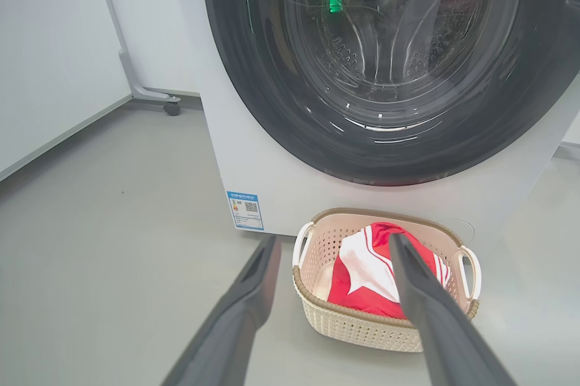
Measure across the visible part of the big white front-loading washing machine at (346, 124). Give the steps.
Actual size ≈ 58.0 cm
Endpoints: (207, 124), (568, 124)
Size in pixels = 568 - 207 = 361 px
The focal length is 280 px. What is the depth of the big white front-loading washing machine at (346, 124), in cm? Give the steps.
Depth = focal length × actual size / size in pixels = 280 × 58.0 / 361 = 45.0 cm
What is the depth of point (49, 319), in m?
0.402
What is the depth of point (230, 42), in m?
0.375
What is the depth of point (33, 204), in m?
0.540
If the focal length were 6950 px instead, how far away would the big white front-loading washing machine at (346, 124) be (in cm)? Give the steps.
Depth = focal length × actual size / size in pixels = 6950 × 58.0 / 361 = 1116.6 cm
